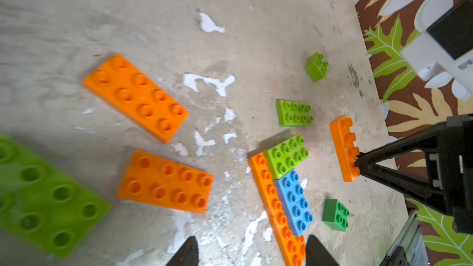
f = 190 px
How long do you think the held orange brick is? 2.6 inches
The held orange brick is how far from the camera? 7.8 inches
